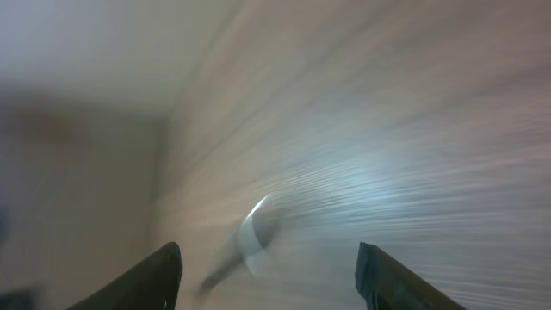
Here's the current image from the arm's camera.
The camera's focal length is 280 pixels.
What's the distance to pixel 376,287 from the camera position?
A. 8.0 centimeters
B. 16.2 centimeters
A
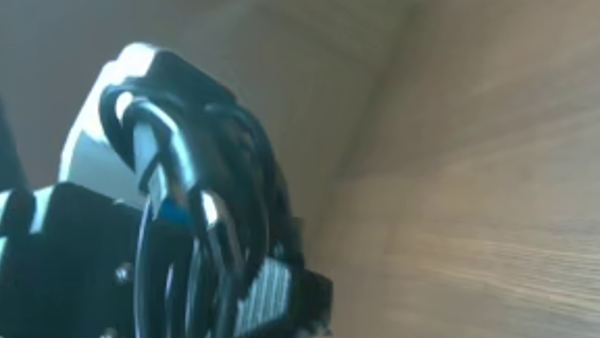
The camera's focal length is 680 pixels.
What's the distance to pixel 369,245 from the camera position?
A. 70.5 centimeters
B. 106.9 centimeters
A
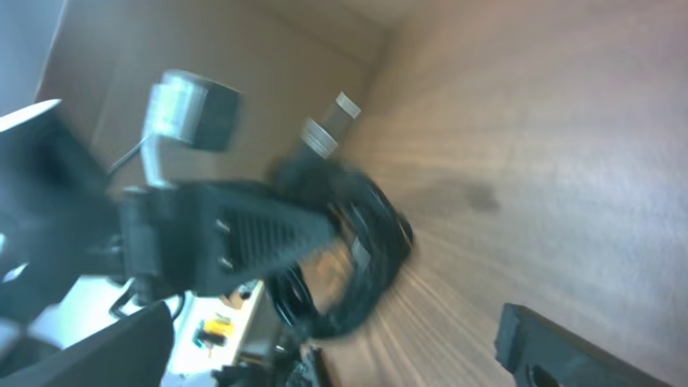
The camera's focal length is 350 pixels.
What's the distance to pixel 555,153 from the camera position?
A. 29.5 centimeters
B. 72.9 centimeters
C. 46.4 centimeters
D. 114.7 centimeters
A
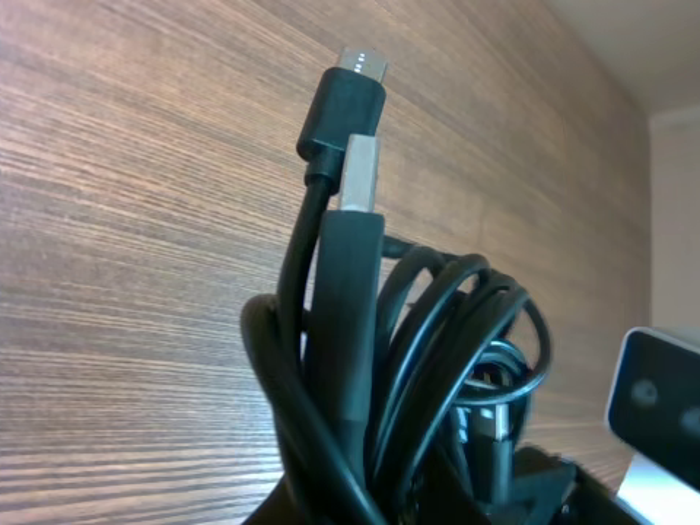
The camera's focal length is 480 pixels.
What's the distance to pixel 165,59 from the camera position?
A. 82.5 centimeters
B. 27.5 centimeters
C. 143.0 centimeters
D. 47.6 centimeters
B
